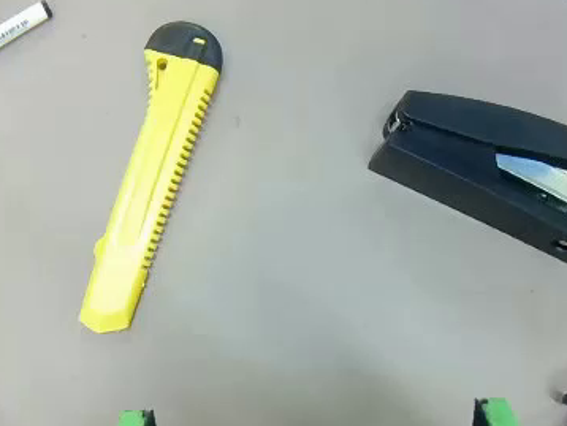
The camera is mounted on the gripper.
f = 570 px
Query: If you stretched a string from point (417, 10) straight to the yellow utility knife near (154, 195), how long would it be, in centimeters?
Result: The distance is about 17.1 centimeters.
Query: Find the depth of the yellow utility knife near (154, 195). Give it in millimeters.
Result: Roughly 242 millimeters.
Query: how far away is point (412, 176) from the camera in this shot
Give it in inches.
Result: That's 10.1 inches.
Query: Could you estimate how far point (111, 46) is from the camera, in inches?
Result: Maybe 10.5 inches.
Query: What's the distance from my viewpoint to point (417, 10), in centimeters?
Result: Point (417, 10) sits about 29.1 centimeters away.
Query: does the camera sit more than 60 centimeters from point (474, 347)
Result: no
